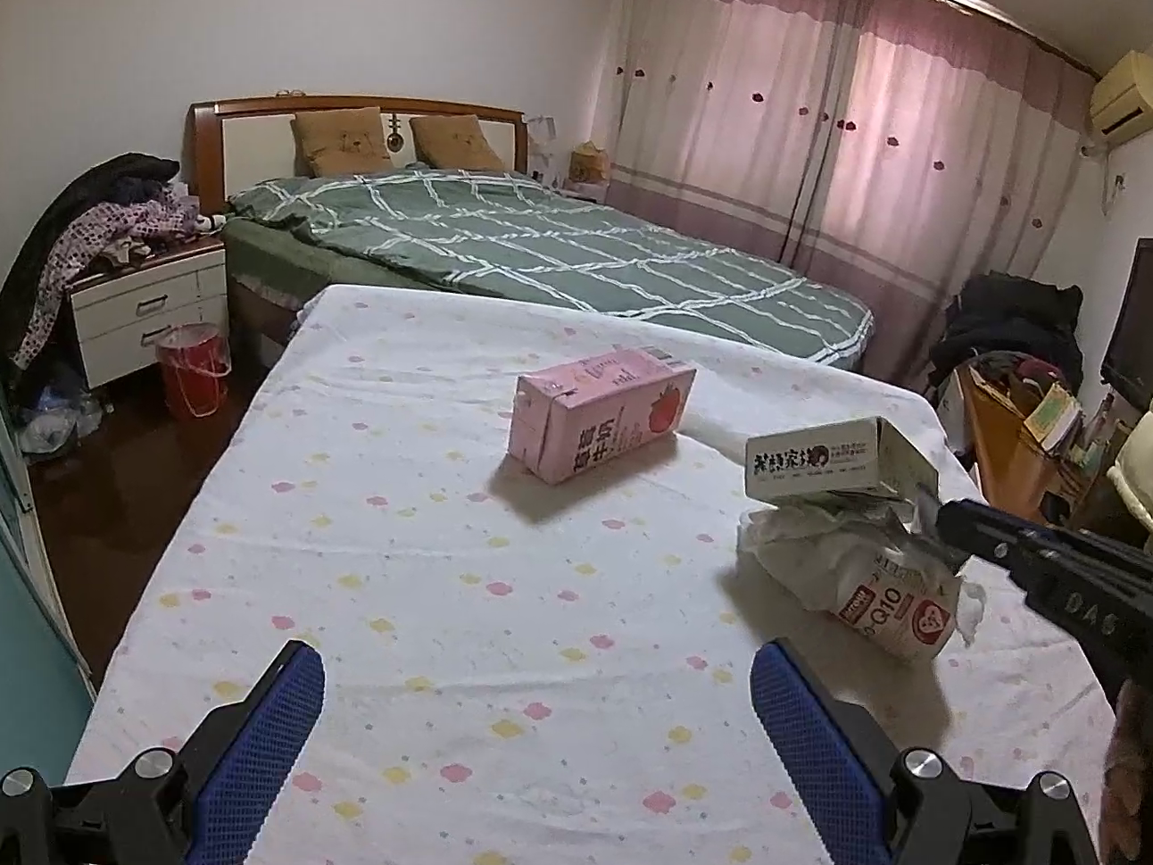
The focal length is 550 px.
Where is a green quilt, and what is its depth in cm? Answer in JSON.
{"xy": [543, 240], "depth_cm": 163.2}
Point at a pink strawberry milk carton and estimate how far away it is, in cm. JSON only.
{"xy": [582, 413], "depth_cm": 27.6}
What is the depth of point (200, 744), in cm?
7.1
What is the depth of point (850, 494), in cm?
21.4
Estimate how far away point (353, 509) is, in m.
0.256
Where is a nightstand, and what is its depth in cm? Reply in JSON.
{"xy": [121, 313], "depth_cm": 132.7}
